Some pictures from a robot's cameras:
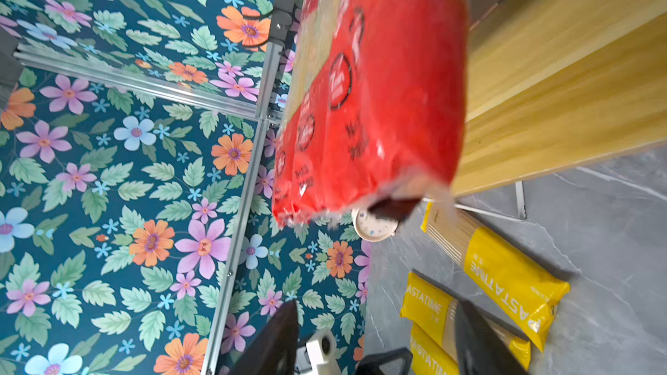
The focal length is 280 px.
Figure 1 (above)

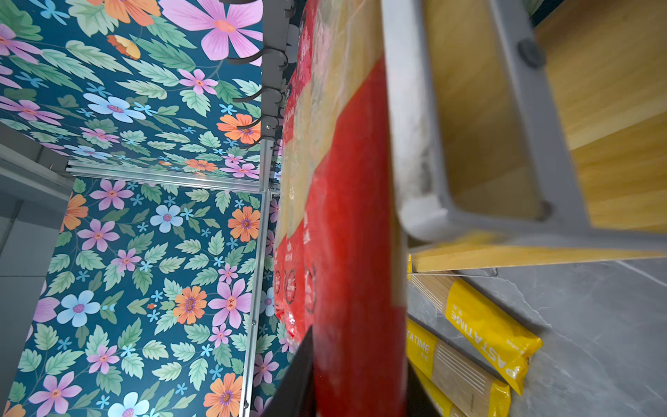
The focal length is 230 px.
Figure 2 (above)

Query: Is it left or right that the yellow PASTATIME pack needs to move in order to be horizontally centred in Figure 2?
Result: left
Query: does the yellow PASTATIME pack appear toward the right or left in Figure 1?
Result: right
